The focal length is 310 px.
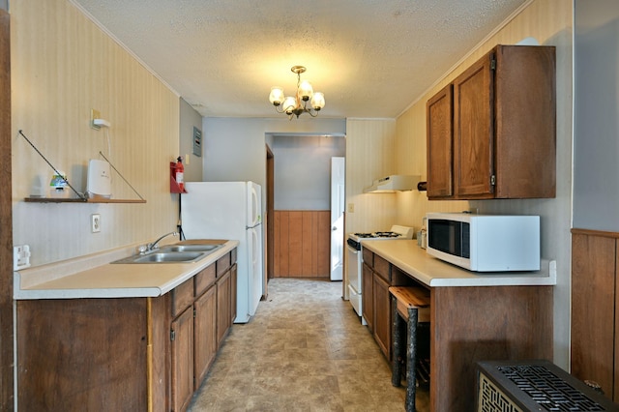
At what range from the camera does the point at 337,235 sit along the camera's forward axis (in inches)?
196

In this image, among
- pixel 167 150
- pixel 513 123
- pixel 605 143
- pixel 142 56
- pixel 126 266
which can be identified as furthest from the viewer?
pixel 167 150

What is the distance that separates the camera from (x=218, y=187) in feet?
10.6

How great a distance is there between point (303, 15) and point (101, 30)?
127 centimetres

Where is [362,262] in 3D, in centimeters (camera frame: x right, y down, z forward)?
(55, 59, 329)

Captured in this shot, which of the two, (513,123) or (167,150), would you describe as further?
(167,150)

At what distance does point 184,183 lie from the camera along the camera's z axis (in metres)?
3.21

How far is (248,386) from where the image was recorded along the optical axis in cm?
220

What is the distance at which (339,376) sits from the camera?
2320 mm

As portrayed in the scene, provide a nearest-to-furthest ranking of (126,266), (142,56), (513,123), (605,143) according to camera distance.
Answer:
(605,143) < (513,123) < (126,266) < (142,56)

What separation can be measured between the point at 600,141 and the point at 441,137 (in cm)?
92

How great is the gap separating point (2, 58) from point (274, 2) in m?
1.28

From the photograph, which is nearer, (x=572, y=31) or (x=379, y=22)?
(x=572, y=31)

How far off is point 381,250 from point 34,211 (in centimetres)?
223

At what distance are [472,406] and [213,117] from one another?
383 centimetres

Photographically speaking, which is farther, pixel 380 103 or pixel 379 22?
pixel 380 103

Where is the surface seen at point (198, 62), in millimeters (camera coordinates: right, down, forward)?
(-870, -1128, 2475)

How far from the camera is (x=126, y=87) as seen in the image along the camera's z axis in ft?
7.41

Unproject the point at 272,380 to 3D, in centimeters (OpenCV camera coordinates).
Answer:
(-27, 126, 227)

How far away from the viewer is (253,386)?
2.20 meters

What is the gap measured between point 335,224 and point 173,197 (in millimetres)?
2552

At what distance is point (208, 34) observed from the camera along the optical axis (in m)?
2.06

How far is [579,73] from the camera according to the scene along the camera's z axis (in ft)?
4.86
